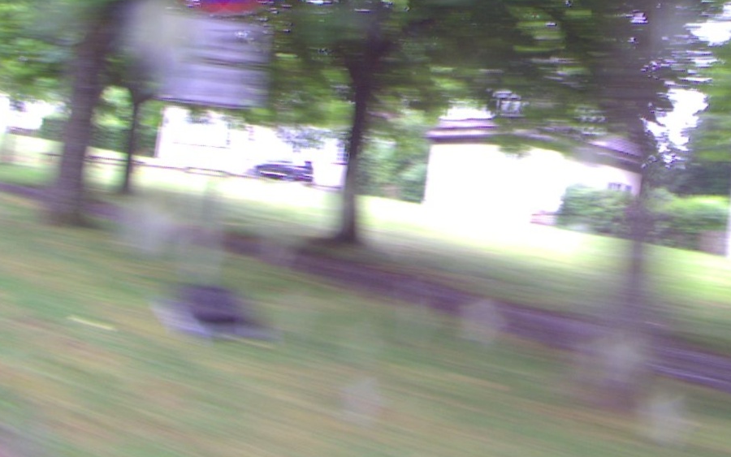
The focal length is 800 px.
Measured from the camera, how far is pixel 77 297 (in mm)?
7307

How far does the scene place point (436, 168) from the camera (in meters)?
44.0

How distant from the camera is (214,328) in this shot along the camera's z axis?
253 inches

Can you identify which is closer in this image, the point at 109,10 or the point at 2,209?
the point at 109,10

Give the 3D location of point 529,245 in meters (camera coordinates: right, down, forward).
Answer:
(4.10, 0.40, 19.54)

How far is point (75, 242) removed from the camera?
10.8m

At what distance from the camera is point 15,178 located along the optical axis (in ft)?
83.2

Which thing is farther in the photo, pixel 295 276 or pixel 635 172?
pixel 295 276

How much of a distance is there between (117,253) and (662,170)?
23.7ft

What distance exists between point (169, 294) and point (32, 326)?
5.20ft

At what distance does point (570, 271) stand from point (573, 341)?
7.31 metres

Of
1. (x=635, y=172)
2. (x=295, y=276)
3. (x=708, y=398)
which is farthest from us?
(x=295, y=276)

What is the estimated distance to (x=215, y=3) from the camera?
6.74 m

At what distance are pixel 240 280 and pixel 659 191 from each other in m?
5.65

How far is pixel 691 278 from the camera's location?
1511cm

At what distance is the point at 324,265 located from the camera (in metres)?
12.4

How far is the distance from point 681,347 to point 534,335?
6.17ft

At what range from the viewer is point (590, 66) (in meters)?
12.5

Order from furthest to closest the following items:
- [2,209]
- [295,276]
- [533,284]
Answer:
[2,209], [533,284], [295,276]

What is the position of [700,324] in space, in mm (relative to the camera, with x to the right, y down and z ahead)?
(4350, 1210, 9874)

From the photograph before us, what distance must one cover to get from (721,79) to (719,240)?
15315 mm

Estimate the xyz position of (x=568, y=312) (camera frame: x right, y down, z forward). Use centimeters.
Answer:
(262, 104, 1005)

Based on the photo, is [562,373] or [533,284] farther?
[533,284]
